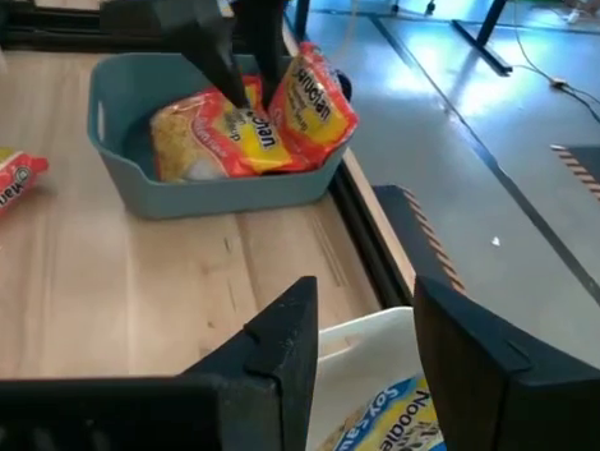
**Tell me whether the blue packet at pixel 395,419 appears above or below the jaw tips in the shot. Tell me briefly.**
In the shot, the blue packet at pixel 395,419 is below the jaw tips.

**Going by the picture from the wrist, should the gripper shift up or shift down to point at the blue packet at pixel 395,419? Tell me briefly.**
Down, toward the blue packet at pixel 395,419.

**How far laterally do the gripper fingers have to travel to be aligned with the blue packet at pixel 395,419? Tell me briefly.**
It's 21mm right.

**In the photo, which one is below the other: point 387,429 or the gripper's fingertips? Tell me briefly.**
In the photo, point 387,429 is below the gripper's fingertips.

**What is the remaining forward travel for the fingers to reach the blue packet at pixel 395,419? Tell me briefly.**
64mm from the fingertips.

